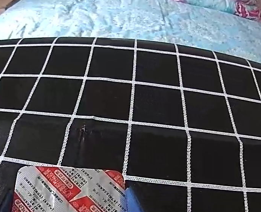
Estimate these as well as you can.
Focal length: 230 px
From the viewpoint of this photo, the light blue sheet at (112, 7) is 106.8 cm away.
The distance from the camera to the spot at pixel (180, 14) comes out to 105.3 cm.
The spot at pixel (61, 43) is more remote from the camera than the spot at pixel (56, 106) by 6.7 cm.
